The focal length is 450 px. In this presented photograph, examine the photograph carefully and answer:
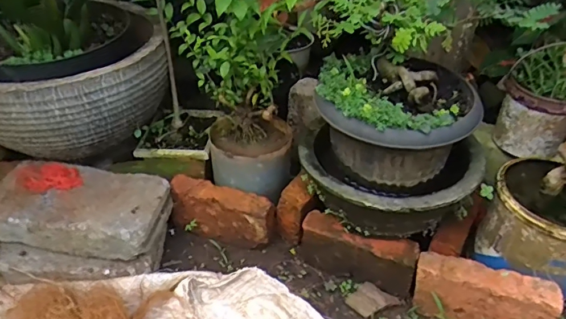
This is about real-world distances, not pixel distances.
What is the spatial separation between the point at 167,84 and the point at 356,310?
1.757 ft

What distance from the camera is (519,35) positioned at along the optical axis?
30.68 inches

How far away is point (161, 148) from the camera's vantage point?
89.4 centimetres

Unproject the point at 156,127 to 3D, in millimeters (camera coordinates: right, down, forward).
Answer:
(-253, -63, 905)

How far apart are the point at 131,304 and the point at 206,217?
7.67 inches

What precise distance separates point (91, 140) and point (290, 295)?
42.9cm

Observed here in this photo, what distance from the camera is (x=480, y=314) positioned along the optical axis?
682 mm

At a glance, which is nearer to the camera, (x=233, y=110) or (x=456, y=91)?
(x=456, y=91)

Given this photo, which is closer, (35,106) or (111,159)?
(35,106)

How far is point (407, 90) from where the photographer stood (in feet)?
2.093

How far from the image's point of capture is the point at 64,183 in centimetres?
76.5

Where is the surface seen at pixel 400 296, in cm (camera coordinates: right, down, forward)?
(19.4, 22.7, 74.9)

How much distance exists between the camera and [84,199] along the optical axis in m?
0.751

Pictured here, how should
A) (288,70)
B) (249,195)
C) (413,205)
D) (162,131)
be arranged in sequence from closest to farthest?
(413,205) → (249,195) → (162,131) → (288,70)

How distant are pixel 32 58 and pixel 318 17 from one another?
0.462 metres

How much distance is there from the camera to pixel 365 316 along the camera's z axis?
28.79 inches

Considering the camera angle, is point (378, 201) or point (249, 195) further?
point (249, 195)

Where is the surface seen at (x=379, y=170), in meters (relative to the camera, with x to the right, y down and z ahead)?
(0.141, 0.016, 0.659)

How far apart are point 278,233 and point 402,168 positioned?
0.948 ft

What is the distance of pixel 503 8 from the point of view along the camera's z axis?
568mm

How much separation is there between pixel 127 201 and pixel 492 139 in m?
0.644

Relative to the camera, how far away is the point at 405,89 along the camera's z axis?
2.107 ft

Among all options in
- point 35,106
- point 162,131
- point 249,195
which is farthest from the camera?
point 162,131
